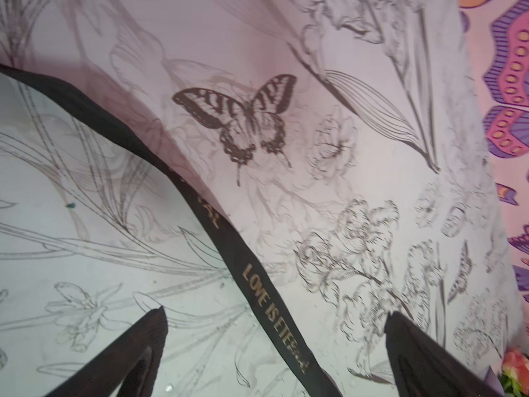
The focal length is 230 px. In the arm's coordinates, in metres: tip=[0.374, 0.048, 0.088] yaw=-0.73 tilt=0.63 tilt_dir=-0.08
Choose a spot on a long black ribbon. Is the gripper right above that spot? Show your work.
Long black ribbon: pixel (270, 309)
Where the gripper would land: (217, 262)
Error right in the picture ≈ 0.041 m
Error up in the picture ≈ -0.045 m
Picture right, in the arm's axes = (cos(yaw), sin(yaw)) = (cos(-0.73), sin(-0.73)) = (0.745, -0.667)
Picture up, in the arm's axes = (-sin(yaw), cos(yaw)) = (0.667, 0.745)
Move = error right × picture right + error up × picture up = 0.041 × (0.745, -0.667) + (-0.045) × (0.667, 0.745) = (0.001, -0.061) m
Target = tip + move = (0.374, 0.048) + (0.001, -0.061) = (0.375, -0.013) m
Length of the move = √(0.001² + (-0.061)²) = 0.061 m
Lined up (within 0.02 m)? 0.061 ≥ 0.02, so no
